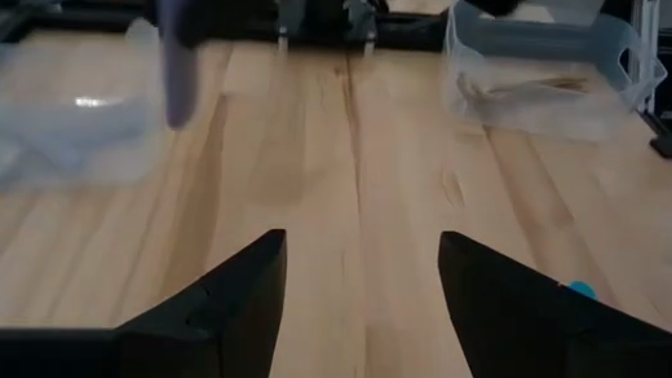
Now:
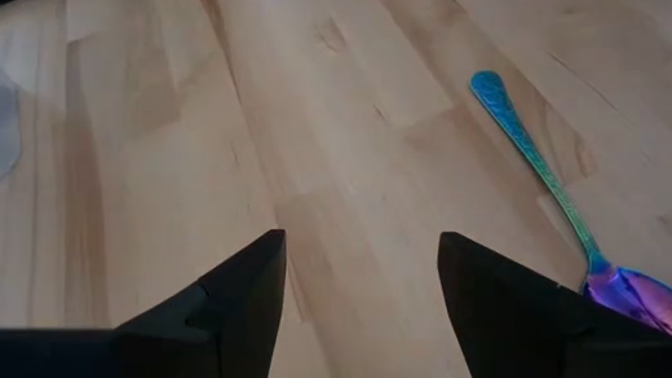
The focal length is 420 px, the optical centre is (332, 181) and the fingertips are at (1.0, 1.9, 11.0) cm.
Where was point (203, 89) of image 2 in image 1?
[329, 185]
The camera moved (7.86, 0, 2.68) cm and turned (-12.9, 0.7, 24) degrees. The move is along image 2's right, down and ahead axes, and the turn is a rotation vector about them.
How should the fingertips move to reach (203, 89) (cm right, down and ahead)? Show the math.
In image 1: (329, 185)
Lens distortion: small
Corrected for the turn = (329, 185) rotated by (12.9, -0.7, -24) degrees = (306, 94)
Parallax in x = 306 - 203 = 103 px
Pixels from centre = 306 - 332 = -26 px
Depth = (focal length * move right - pixels from centre * move ahead) / parallax = (420 * 7.86 - (-26) * 2.68) / 103 = (3301.2 - (-69.68)) / 103 = 3370.88 / 103 = 32.7 cm
Right of the camera = (x - centre x) * depth / focal length = (203 - 332) * 32.7 / 420 = -10.0 cm
Down from the camera = (y - centre y) * depth / focal length = (89 - 181) * 32.7 / 420 = -7.2 cm
Offset = (right, down, depth) - fingertips = (-10.0, -7.2, 32.7) - (1.0, 1.9, 11.0) = (-11.0, -9.1, 21.7) cm
Between the fingers? no
